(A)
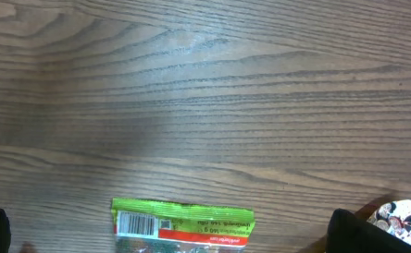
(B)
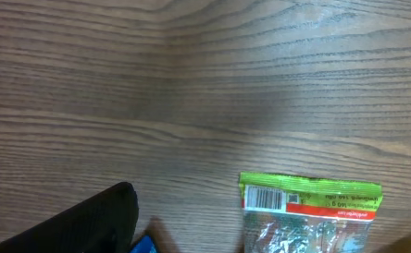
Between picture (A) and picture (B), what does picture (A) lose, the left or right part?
Left
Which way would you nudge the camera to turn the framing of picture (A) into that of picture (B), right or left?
Left
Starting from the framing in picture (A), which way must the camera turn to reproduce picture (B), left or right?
Left
